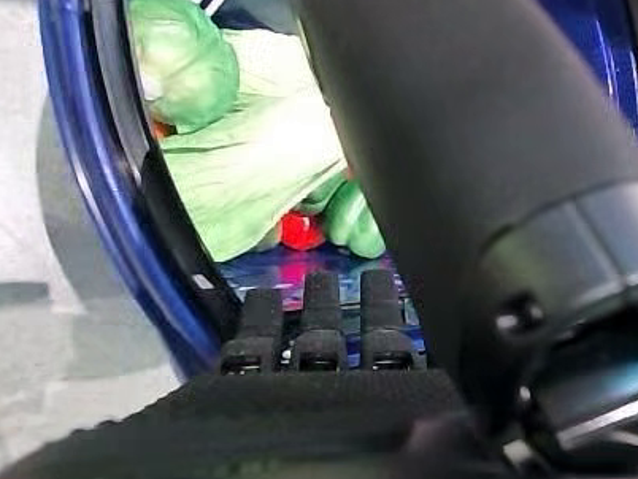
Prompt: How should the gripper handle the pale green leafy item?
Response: It should grip it gently so the thin leafy part doesn't tear or crumple.

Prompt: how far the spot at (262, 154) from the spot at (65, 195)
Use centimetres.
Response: 19.7

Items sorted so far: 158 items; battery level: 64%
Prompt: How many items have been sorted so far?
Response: So far, 158 items have been sorted.

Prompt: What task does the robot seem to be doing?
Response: It seems to be reaching into a blue container to pick up or place vegetable-like items.

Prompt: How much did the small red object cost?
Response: The photo can't tell us its price.

